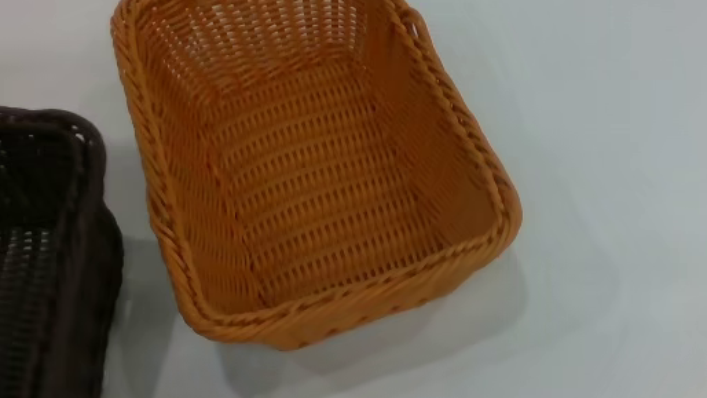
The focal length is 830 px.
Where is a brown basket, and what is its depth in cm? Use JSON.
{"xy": [330, 189], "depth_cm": 57.6}
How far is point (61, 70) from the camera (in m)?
0.66
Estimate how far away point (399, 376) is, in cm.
50.7
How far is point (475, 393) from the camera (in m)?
0.50
